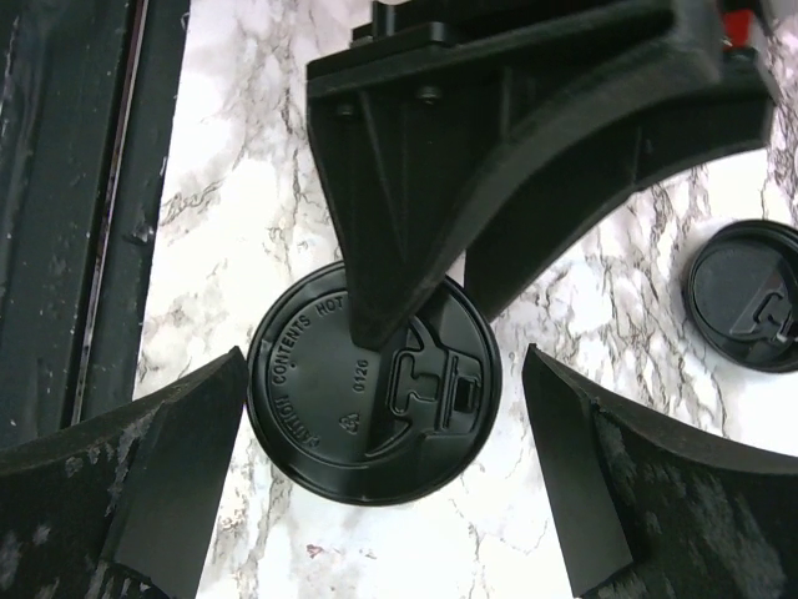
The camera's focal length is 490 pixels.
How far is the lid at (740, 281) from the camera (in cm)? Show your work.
Actual size ≈ 8.6 cm
Endpoints: (740, 222), (740, 363)
Size in the image = 363 - 222 = 141 px
Depth = focal length * actual size / size in the image = 490 * 8.6 / 141 = 29.9 cm
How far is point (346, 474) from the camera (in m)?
0.164
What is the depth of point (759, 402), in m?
0.296
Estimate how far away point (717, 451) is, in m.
0.075
